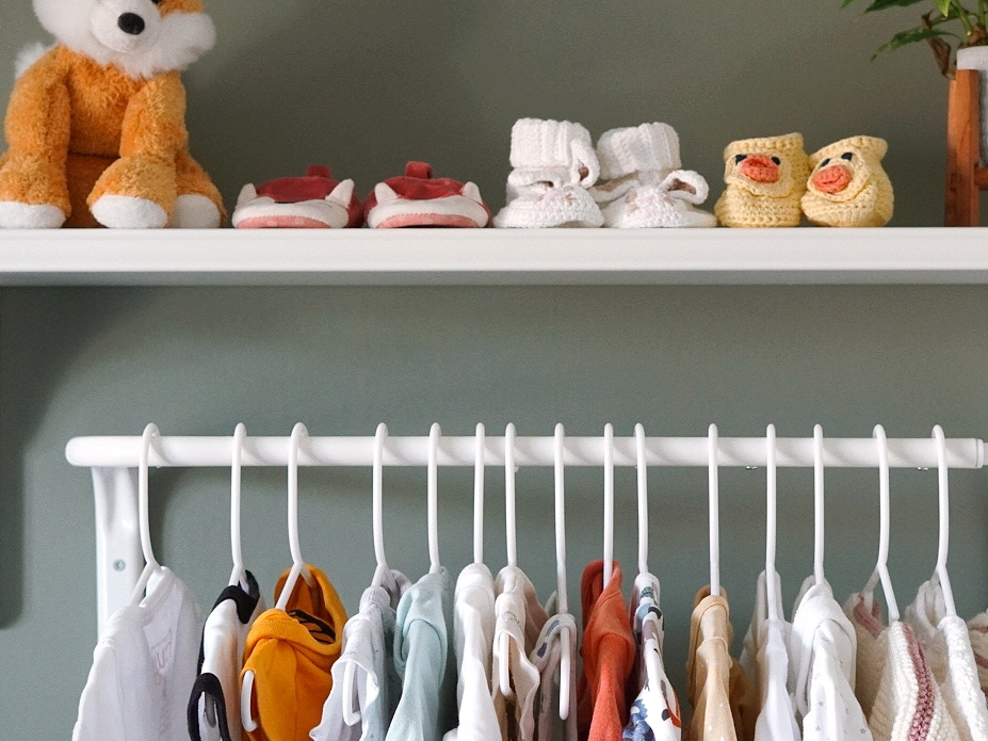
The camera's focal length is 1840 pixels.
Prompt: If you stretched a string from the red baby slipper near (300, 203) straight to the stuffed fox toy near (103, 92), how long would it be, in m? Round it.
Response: Approximately 0.2 m

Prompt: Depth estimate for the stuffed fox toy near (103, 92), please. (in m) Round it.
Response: Approximately 1.5 m

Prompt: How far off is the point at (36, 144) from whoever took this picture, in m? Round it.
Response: Approximately 1.5 m

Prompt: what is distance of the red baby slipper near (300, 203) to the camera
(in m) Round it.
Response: Approximately 1.5 m

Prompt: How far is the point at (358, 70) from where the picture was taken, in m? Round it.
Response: Approximately 1.7 m

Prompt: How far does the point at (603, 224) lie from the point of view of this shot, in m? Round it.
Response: Approximately 1.5 m

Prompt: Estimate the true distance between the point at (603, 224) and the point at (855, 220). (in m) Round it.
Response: Approximately 0.2 m

